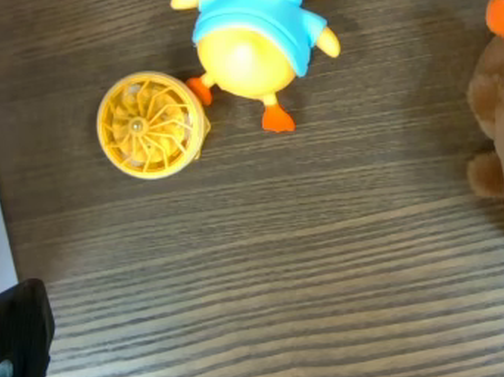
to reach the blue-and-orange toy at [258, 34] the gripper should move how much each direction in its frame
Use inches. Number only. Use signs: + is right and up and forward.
-0.6, 1.0, 4.9
